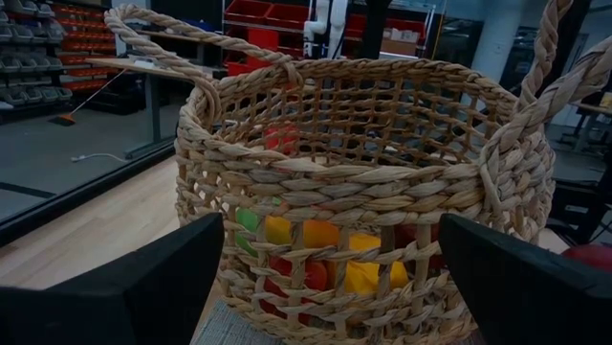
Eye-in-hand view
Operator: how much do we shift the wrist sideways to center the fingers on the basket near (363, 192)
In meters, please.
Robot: right 0.015 m
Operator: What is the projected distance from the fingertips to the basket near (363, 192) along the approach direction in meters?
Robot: 0.036 m
